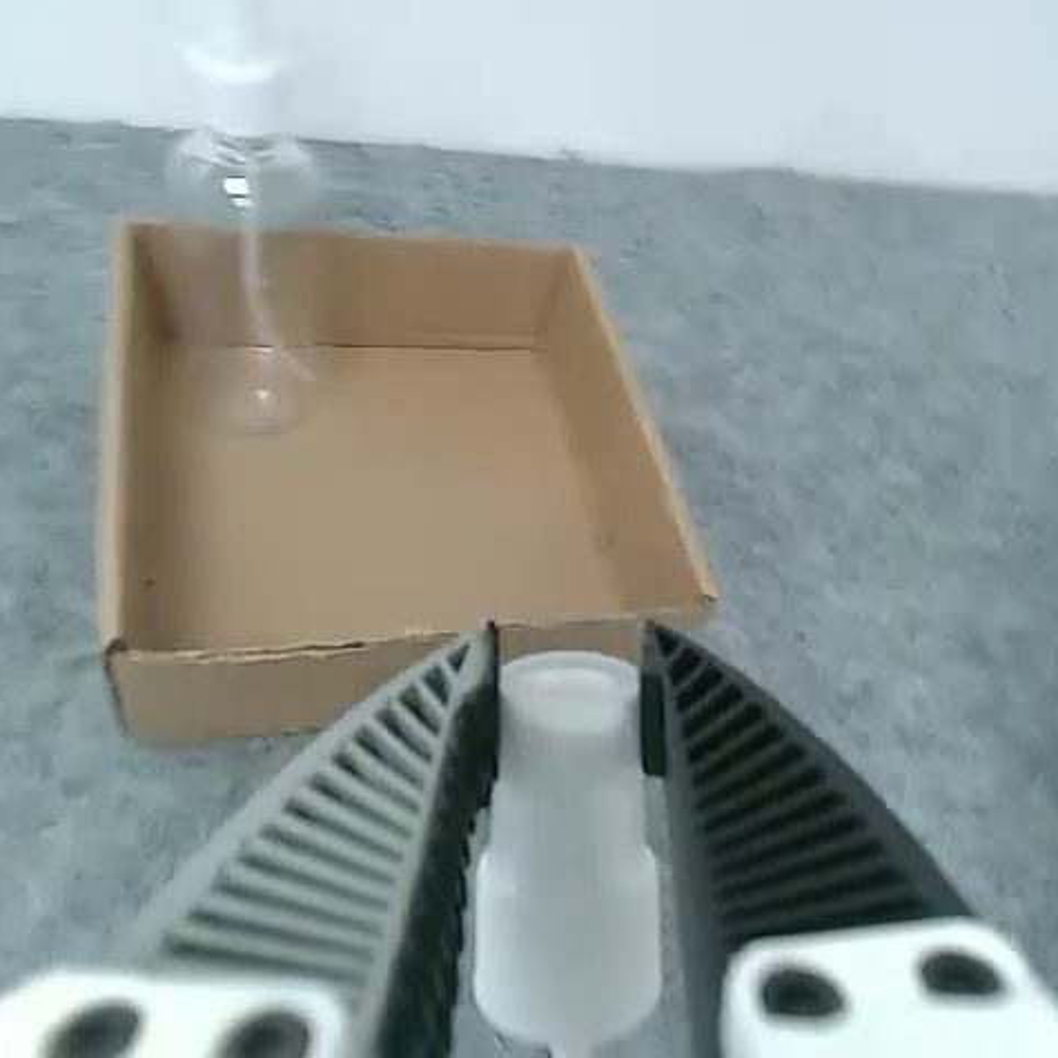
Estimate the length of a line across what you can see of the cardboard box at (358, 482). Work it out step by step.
Physical size ≈ 16.0 cm
Endpoints: (99, 482), (671, 482)
Size in pixels = 671 − 99 = 572 px
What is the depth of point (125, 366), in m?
0.297
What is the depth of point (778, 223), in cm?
55.0
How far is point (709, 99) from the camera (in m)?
0.515
